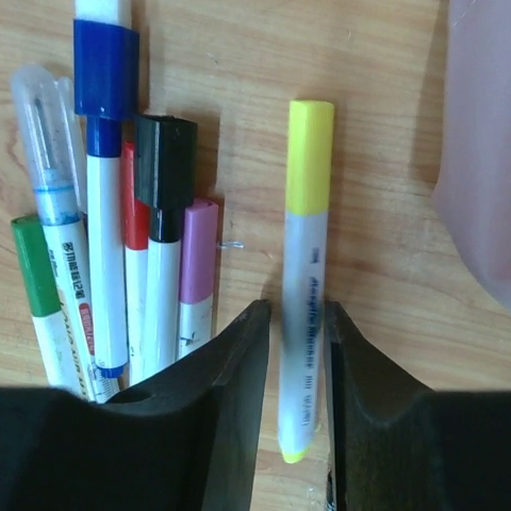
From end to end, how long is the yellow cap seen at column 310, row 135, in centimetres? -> The real-world length of the yellow cap seen at column 310, row 135 comes to approximately 3.1 cm.
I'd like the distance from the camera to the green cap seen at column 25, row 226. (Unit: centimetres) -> The green cap seen at column 25, row 226 appears at a camera distance of 13.6 cm.
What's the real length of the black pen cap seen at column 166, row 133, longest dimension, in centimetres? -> Tip to tip, the black pen cap seen at column 166, row 133 measures about 3.4 cm.
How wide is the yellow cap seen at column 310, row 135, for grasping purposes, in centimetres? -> The physical width of the yellow cap seen at column 310, row 135 comes out to 1.2 cm.
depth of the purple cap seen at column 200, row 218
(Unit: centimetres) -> From the lens, the purple cap seen at column 200, row 218 is about 13.1 cm away.
